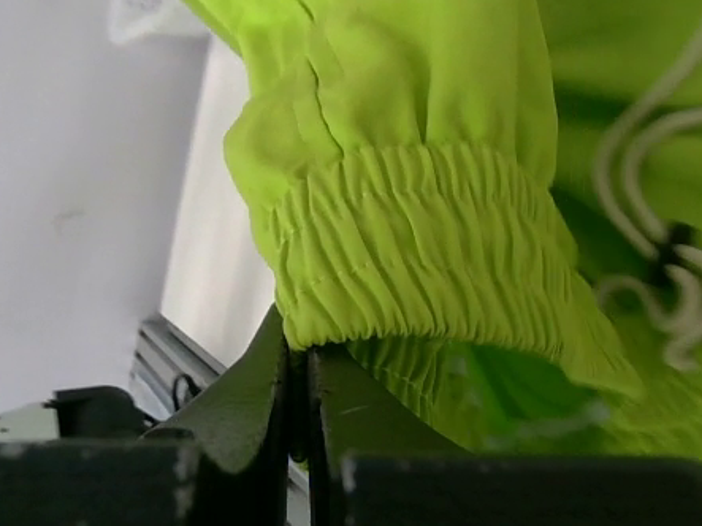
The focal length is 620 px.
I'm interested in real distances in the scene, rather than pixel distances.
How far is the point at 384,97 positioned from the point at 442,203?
0.03m

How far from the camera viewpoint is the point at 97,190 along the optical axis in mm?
752

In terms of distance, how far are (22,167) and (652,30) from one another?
0.68 meters

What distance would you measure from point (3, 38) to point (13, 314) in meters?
0.32

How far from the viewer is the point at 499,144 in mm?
152

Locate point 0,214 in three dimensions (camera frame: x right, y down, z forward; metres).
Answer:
(-0.407, -0.057, 0.690)

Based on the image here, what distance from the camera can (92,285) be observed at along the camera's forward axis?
763 mm

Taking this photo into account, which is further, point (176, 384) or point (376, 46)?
point (176, 384)

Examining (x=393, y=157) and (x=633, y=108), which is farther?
(x=633, y=108)

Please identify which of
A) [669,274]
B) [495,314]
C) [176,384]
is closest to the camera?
[495,314]

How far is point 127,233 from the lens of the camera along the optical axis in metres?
0.78

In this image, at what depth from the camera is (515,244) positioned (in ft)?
0.46

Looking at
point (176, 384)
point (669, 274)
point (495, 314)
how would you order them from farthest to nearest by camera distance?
1. point (176, 384)
2. point (669, 274)
3. point (495, 314)

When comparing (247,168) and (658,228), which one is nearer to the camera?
(247,168)

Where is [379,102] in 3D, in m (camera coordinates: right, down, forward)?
(0.006, -0.038, 0.149)

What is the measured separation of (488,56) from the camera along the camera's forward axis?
0.516 feet

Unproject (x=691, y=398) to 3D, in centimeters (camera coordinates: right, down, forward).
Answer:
(10.8, 4.4, 20.4)

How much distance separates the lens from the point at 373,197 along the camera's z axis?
0.447 feet

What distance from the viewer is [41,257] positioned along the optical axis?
2.374ft

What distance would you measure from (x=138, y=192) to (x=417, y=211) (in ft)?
2.34

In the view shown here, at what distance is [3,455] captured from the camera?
34 millimetres

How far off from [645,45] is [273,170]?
0.16 m

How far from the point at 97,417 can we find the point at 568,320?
0.44 m
